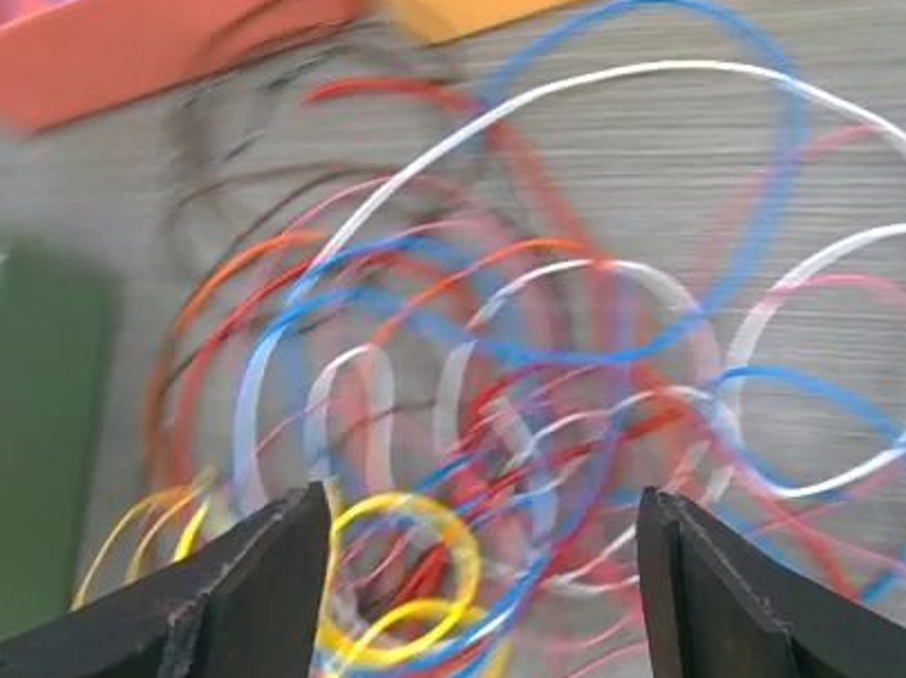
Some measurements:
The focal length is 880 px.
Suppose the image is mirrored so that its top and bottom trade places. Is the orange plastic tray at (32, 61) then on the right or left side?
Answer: Left.
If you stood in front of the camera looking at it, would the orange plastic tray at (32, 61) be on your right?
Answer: Yes.
